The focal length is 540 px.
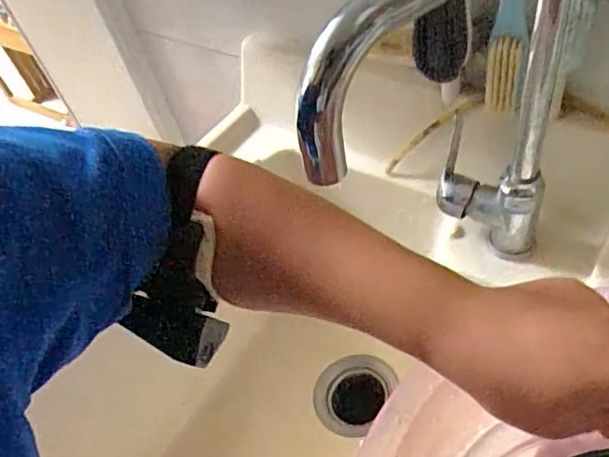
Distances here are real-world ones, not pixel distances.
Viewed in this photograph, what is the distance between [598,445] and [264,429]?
0.465 meters

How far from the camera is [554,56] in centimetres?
36.5

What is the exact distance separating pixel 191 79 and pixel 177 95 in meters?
0.054

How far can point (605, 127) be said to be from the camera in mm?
503

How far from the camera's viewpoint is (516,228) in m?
0.497

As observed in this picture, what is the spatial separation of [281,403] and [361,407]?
0.107m

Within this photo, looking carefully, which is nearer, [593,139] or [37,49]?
[593,139]

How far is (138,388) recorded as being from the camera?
2.446 ft

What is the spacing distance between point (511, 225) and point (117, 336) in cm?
53.1

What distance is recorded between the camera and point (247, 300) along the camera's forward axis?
311 mm

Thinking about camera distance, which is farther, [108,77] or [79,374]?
[108,77]

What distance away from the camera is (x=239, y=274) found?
30.6cm

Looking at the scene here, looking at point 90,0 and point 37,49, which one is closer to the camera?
point 90,0

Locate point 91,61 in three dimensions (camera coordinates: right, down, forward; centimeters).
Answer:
(-33.8, -27.2, 93.3)

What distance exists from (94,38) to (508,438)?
2.673 ft

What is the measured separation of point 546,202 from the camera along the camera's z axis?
0.545 metres

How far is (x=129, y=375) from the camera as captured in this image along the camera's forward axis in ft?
2.463

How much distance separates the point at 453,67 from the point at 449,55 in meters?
0.020

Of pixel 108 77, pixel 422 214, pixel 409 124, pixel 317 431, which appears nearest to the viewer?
pixel 422 214

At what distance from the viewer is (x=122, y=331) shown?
76.3 cm

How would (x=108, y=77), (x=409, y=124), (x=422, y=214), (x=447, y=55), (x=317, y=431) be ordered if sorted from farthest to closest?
(x=108, y=77)
(x=409, y=124)
(x=317, y=431)
(x=422, y=214)
(x=447, y=55)

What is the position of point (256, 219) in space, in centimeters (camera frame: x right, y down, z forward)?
(-2.5, -0.5, 30.0)

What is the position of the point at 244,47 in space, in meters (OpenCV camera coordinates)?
(-0.072, -0.227, 0.691)
